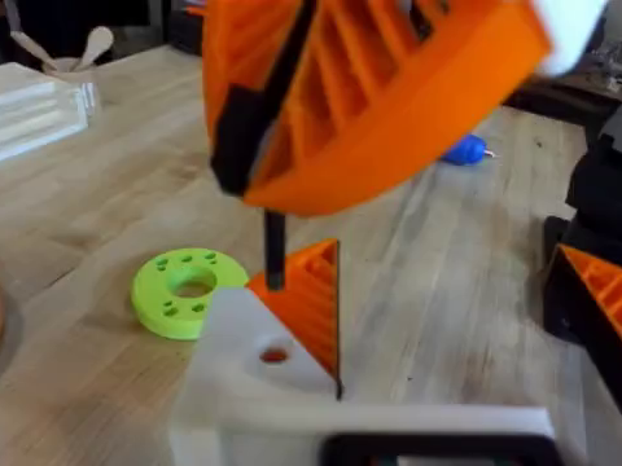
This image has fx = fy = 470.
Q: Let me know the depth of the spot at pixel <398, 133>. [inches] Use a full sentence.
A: As far as I can tell, the spot at pixel <398, 133> is 3.1 inches from the camera.
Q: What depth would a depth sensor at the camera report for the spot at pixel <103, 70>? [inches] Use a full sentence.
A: The distance from the camera to the spot at pixel <103, 70> is 31.1 inches.
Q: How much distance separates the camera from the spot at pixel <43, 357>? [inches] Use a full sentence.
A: The estimated depth of the spot at pixel <43, 357> from the camera is 13.4 inches.
